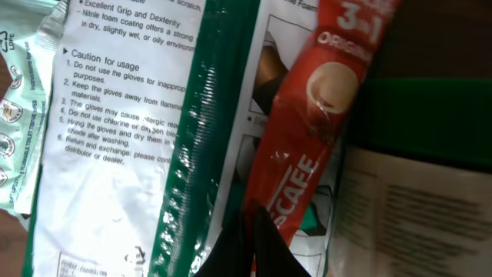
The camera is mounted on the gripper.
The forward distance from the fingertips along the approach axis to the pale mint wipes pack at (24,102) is 4 centimetres.
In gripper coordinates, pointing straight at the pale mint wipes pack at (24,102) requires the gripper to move up.
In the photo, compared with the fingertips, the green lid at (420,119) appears higher.
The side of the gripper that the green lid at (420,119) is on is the right.
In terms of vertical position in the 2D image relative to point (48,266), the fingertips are further up.
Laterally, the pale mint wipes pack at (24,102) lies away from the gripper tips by 11 centimetres to the left.
